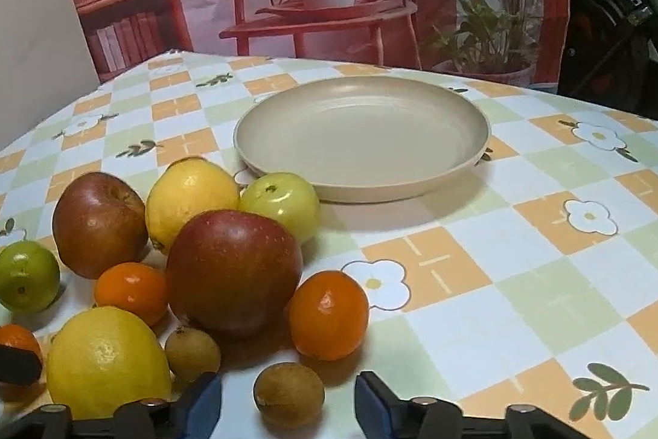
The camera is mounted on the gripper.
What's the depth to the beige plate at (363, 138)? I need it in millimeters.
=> 349 millimeters
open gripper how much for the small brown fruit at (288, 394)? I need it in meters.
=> 0.029 meters
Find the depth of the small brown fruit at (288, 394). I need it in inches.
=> 6.8 inches
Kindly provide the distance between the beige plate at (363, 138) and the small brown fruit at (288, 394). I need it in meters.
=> 0.243 meters
